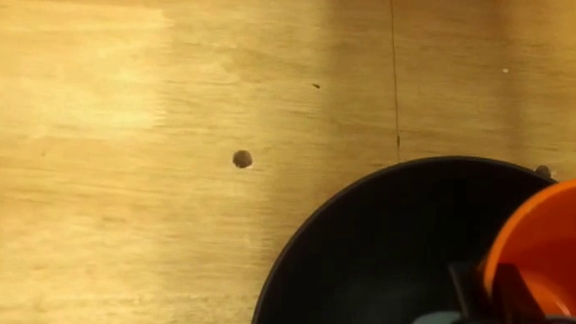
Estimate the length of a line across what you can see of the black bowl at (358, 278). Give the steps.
Actual span ≈ 13.3 cm
Edge pixels: (255, 309), (552, 181)
Span in the image = √((552 - 255)² + (309 - 181)²) = 323 px
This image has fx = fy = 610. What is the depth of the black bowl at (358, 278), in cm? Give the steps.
Distance from the camera = focal length · actual span / span in the image = 610 · 13.3 / 323 = 25.1 cm
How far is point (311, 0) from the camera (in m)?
0.340
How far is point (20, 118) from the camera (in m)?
0.290
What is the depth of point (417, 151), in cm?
32.3
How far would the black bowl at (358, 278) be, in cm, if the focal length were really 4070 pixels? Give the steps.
Distance from the camera = focal length · actual span / span in the image = 4070 · 13.3 / 323 = 167.6 cm
